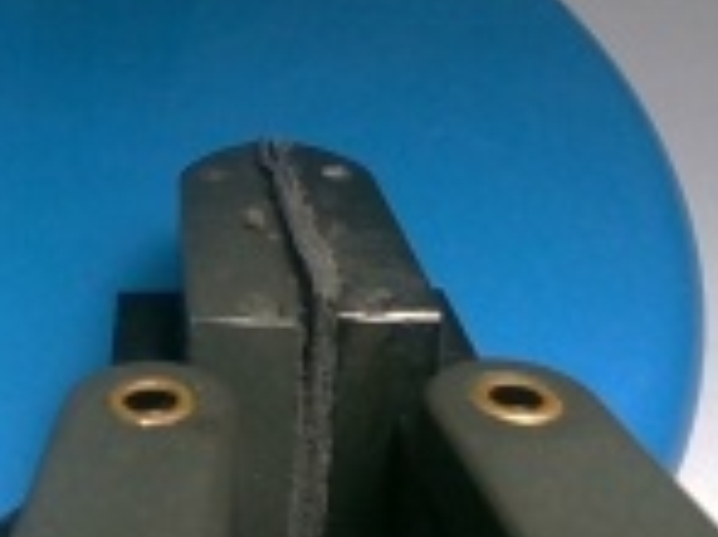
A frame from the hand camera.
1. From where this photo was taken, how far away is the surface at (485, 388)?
Maybe 7 centimetres.
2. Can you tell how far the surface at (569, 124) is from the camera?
It's about 15 centimetres away.
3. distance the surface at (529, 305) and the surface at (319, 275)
Roughly 5 centimetres.
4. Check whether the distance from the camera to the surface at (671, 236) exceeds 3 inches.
yes
